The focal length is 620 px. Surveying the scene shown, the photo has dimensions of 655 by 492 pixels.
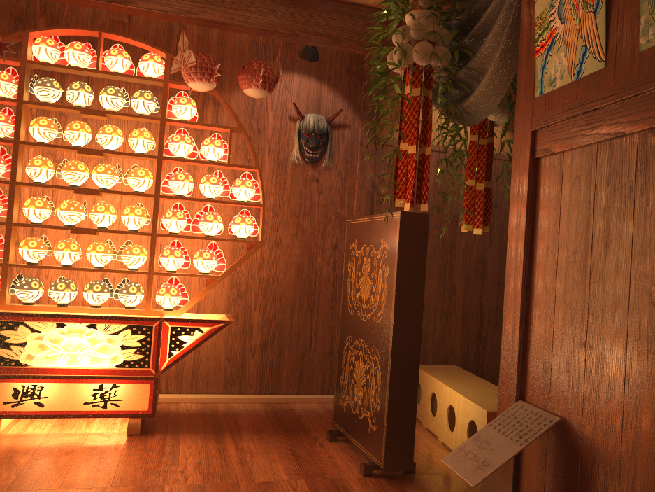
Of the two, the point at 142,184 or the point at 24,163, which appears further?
the point at 24,163

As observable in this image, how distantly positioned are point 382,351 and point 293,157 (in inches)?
75.4

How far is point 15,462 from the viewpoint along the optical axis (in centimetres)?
290

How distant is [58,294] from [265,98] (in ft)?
6.15

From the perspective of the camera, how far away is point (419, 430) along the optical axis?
12.3 feet

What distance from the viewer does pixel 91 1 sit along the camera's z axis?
11.1ft

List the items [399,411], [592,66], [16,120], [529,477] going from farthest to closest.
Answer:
[16,120], [399,411], [529,477], [592,66]

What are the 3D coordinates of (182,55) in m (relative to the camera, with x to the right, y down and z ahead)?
(-0.78, -1.03, 3.42)

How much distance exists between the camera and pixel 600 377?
171cm

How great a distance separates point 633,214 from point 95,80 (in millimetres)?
3572

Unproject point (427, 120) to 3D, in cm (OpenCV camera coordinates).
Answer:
(49, -62, 299)

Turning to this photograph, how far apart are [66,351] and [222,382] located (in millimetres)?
1188

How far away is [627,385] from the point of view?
5.26ft

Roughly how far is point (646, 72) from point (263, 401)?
3.33 meters

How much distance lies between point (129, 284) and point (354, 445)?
5.06 feet

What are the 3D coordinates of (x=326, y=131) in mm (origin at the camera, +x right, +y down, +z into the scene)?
(-3, -809, 4395)

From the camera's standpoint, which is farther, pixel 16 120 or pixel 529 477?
pixel 16 120

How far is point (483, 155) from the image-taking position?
3.77m

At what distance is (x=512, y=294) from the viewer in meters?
2.18

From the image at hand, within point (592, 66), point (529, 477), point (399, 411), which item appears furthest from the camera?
point (399, 411)

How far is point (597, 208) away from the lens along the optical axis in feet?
5.85

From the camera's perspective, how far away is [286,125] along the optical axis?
14.5 ft
